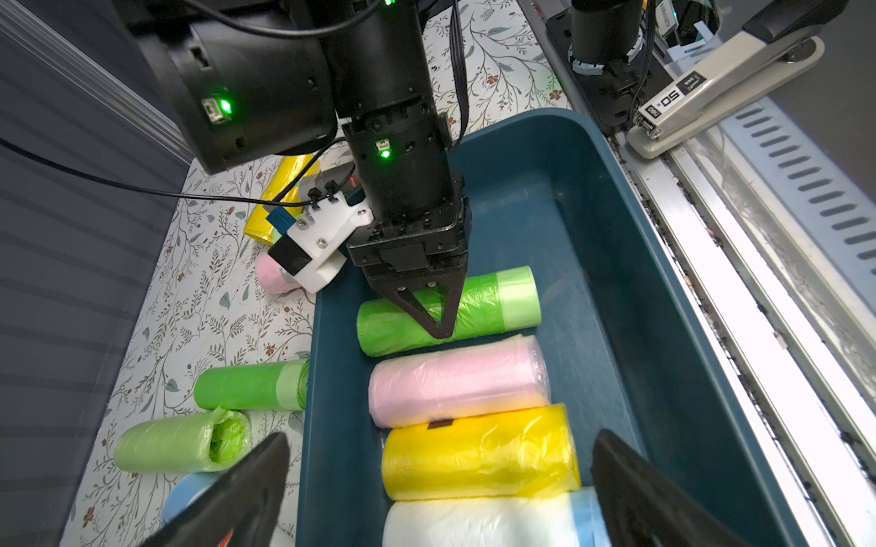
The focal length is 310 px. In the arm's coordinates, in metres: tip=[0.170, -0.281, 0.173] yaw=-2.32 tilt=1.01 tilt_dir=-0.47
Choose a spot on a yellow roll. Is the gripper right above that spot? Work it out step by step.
Yellow roll: pixel (478, 455)
Going straight down, the gripper lands at: (511, 444)
Gap right in the image ≈ -0.021 m
Gap up in the image ≈ -0.006 m
Image right, in the arm's axes = (cos(yaw), sin(yaw)) = (cos(-2.32), sin(-2.32)) = (-0.681, -0.732)
Image up, in the arm's axes = (-sin(yaw), cos(yaw)) = (0.732, -0.681)
Move = gap right × image right + gap up × image up = -0.021 × (-0.681, -0.732) + (-0.006) × (0.732, -0.681) = (0.010, 0.019) m
New position = tip + move = (0.170, -0.281) + (0.010, 0.019) = (0.180, -0.262) m
Distance to move = √(0.010² + 0.019²) = 0.021 m
Lined up (within 0.02 m)? 0.021 ≥ 0.02, so no
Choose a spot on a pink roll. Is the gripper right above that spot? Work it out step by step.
Pink roll: pixel (456, 379)
Going straight down, the gripper lands at: (511, 444)
Gap right in the image ≈ -0.033 m
Gap up in the image ≈ 0.037 m
Image right, in the arm's axes = (cos(yaw), sin(yaw)) = (cos(-2.32), sin(-2.32)) = (-0.681, -0.732)
Image up, in the arm's axes = (-sin(yaw), cos(yaw)) = (0.732, -0.681)
Move = gap right × image right + gap up × image up = -0.033 × (-0.681, -0.732) + 0.037 × (0.732, -0.681) = (0.050, -0.001) m
New position = tip + move = (0.170, -0.281) + (0.050, -0.001) = (0.220, -0.282) m
Distance to move = √(0.050² + (-0.001)²) = 0.050 m
Lined up (within 0.02 m)? 0.050 ≥ 0.02, so no
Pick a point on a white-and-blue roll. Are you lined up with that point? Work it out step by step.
White-and-blue roll: pixel (478, 520)
Going straight down, the gripper lands at: (511, 444)
Gap right in the image ≈ -0.025 m
Gap up in the image ≈ -0.038 m
Image right, in the arm's axes = (cos(yaw), sin(yaw)) = (cos(-2.32), sin(-2.32)) = (-0.681, -0.732)
Image up, in the arm's axes = (-sin(yaw), cos(yaw)) = (0.732, -0.681)
Move = gap right × image right + gap up × image up = -0.025 × (-0.681, -0.732) + (-0.038) × (0.732, -0.681) = (-0.011, 0.044) m
New position = tip + move = (0.170, -0.281) + (-0.011, 0.044) = (0.159, -0.237) m
Distance to move = √((-0.011)² + 0.044²) = 0.045 m
Lined up (within 0.02 m)? 0.045 ≥ 0.02, so no
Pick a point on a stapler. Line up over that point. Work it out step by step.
Stapler: pixel (721, 80)
Going straight down, the gripper lands at: (511, 444)
Gap right in the image ≈ 0.182 m
Gap up in the image ≈ 0.226 m
Image right, in the arm's axes = (cos(yaw), sin(yaw)) = (cos(-2.32), sin(-2.32)) = (-0.681, -0.732)
Image up, in the arm's axes = (-sin(yaw), cos(yaw)) = (0.732, -0.681)
Move = gap right × image right + gap up × image up = 0.182 × (-0.681, -0.732) + 0.226 × (0.732, -0.681) = (0.041, -0.287) m
New position = tip + move = (0.170, -0.281) + (0.041, -0.287) = (0.211, -0.568) m
Distance to move = √(0.041² + (-0.287)²) = 0.290 m
Lined up to begin with (within 0.02 m)? 0.290 ≥ 0.02, so no
